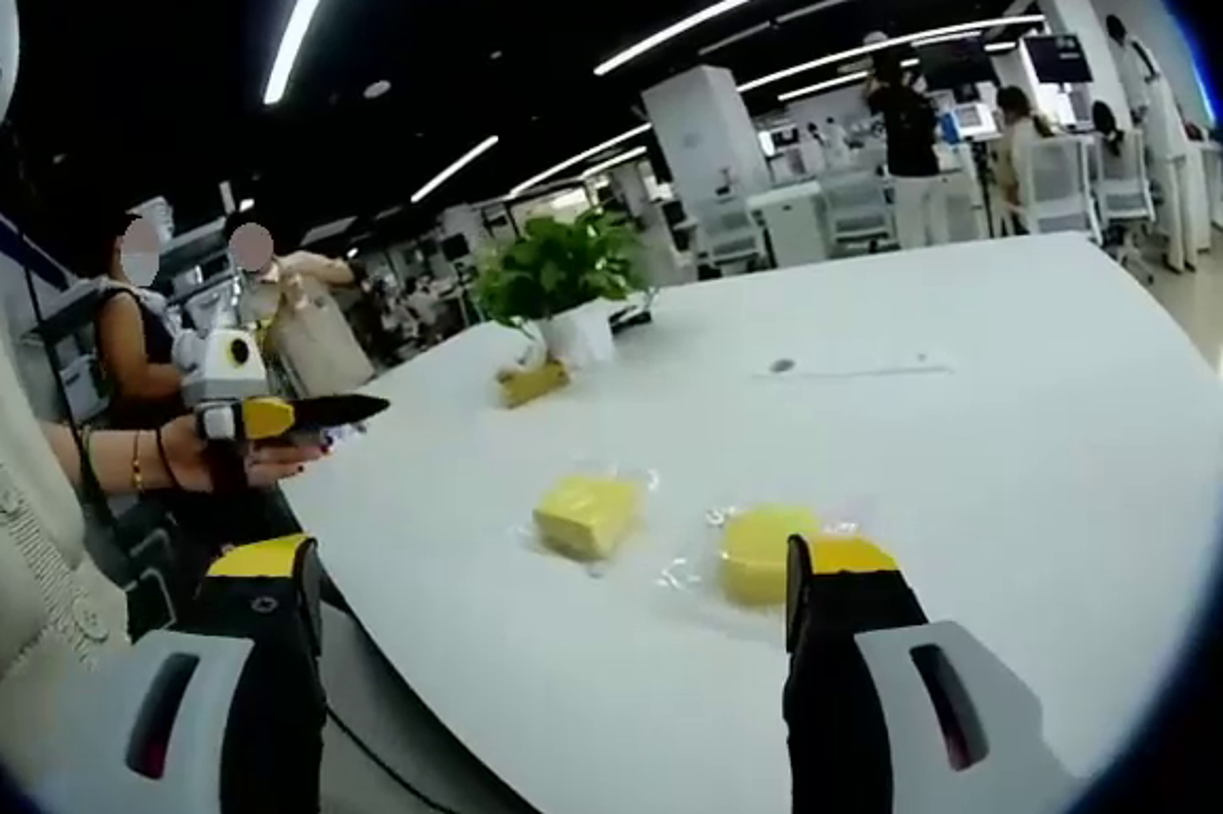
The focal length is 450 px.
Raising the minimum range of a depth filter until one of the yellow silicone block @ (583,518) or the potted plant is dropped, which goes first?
the yellow silicone block
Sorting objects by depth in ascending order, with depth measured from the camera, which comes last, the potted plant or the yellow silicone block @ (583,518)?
the potted plant
